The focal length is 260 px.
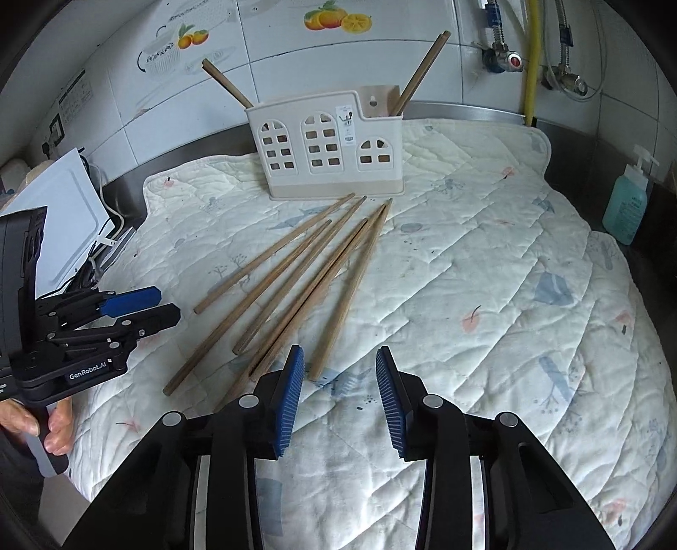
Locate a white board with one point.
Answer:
(59, 224)

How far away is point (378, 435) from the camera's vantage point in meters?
0.132

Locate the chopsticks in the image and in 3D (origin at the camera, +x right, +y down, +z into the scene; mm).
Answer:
(295,278), at (-37, -9, 228)

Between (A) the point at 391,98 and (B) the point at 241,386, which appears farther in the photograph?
(A) the point at 391,98

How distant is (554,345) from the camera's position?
0.465 ft

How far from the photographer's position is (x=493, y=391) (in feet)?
0.440

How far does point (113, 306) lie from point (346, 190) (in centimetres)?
29.2

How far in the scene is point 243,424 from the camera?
67mm

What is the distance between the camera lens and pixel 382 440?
5.09 inches

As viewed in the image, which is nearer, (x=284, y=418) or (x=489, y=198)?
(x=284, y=418)

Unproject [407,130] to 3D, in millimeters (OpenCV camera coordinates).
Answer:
(104, -233, 326)

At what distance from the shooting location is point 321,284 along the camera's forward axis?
21.9 centimetres

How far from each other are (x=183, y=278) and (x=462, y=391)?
0.290m

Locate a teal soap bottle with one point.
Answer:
[626,207]

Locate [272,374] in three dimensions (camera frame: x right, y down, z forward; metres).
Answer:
(-0.026, 0.034, 0.098)

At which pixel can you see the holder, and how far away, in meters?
(326, 148), 0.283 meters

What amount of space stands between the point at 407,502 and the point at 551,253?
262mm

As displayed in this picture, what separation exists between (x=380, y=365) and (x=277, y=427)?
2.27 inches

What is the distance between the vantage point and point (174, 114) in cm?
33.8

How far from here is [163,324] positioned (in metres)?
0.165

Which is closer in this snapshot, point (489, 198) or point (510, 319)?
point (510, 319)
